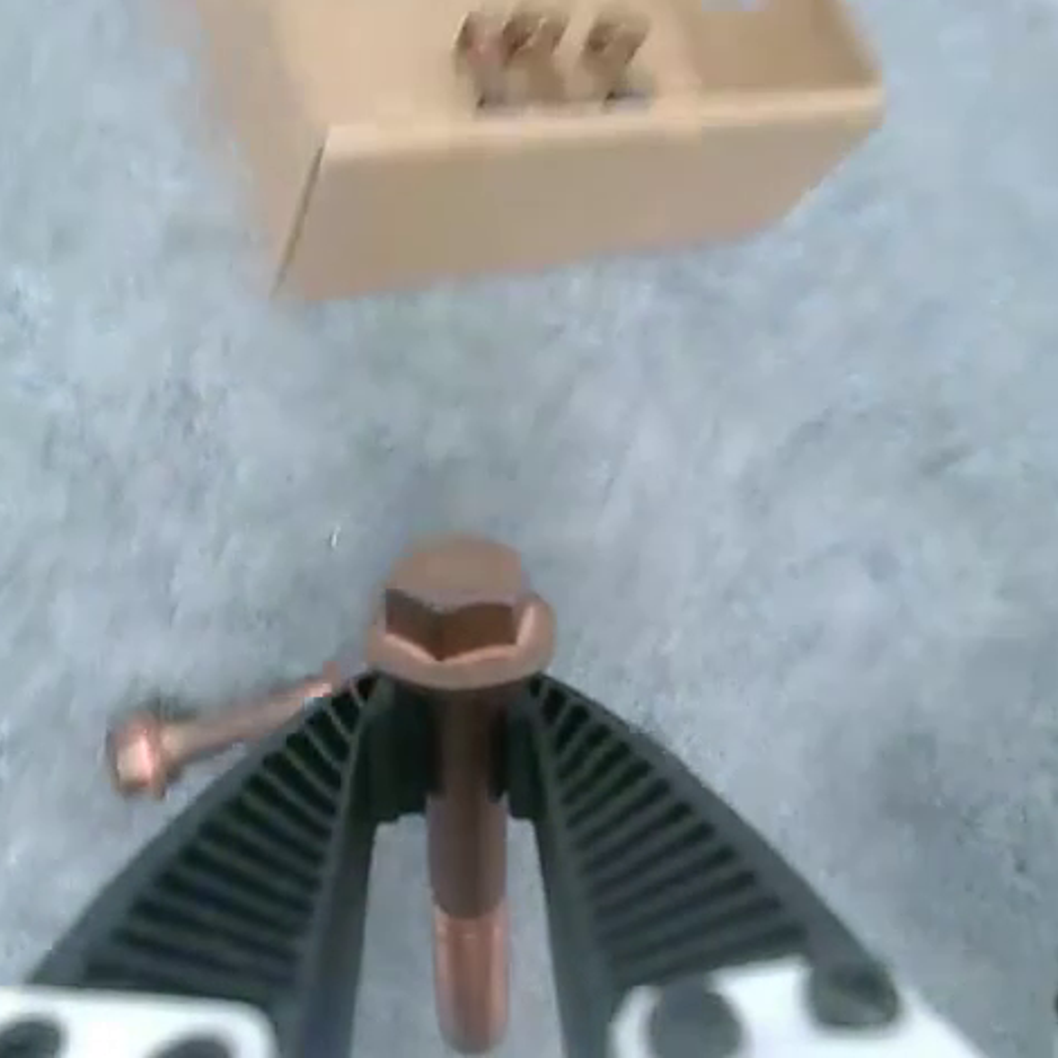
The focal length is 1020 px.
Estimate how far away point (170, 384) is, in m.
0.270
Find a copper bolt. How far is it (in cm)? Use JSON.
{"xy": [463, 630], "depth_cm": 10.9}
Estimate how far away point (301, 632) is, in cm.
26.1
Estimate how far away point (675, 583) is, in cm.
31.0
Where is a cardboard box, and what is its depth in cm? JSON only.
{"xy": [393, 183], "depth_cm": 25.0}
